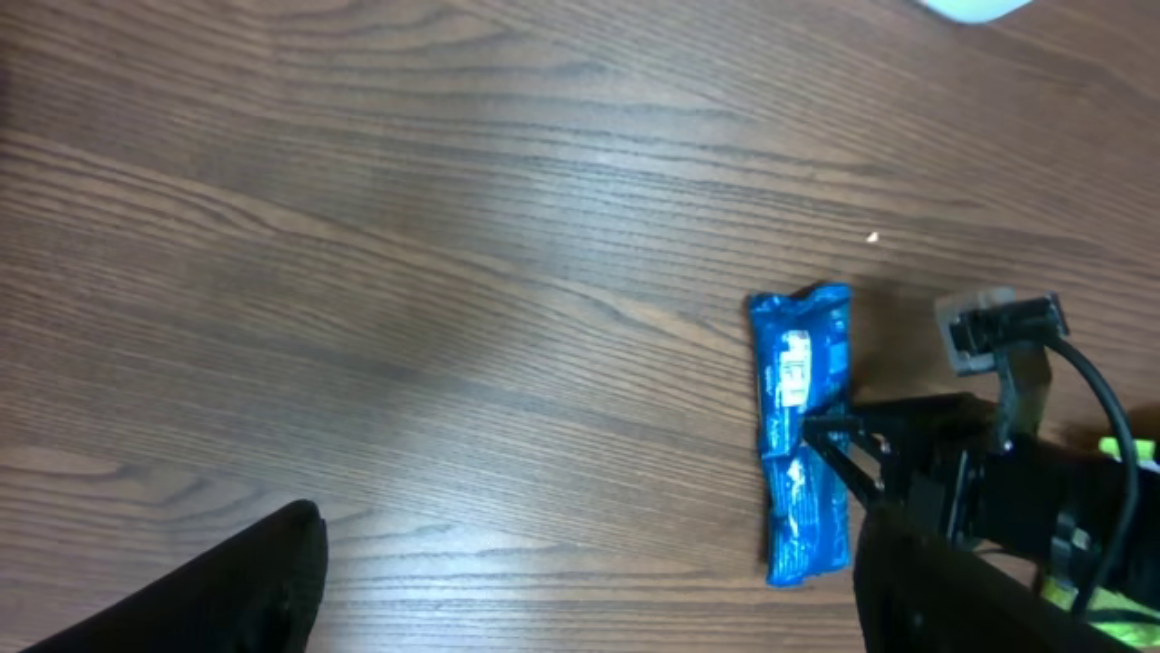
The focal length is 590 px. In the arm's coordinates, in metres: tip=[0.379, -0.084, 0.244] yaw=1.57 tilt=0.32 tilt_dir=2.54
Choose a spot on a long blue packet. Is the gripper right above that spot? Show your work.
Long blue packet: at (800, 323)
Spot straight below the gripper: (502, 301)
Offset right in the image ≈ 0.177 m
Offset up in the image ≈ -0.015 m
Image right, in the arm's axes = (cos(yaw), sin(yaw)) = (cos(1.57), sin(1.57)) = (0.001, 1.000)
Image up, in the arm's axes = (-sin(yaw), cos(yaw)) = (-1.000, 0.001)
Move = offset right * image right + offset up * image up = 0.177 * (0.001, 1.000) + (-0.015) * (-1.000, 0.001) = (0.015, 0.177) m
New position = tip + move = (0.379, -0.084) + (0.015, 0.177) = (0.394, 0.093) m
Distance to move = sqrt(0.015^2 + 0.177^2) = 0.178 m
Lined up (within 0.02 m)? 0.178 >= 0.02, so no
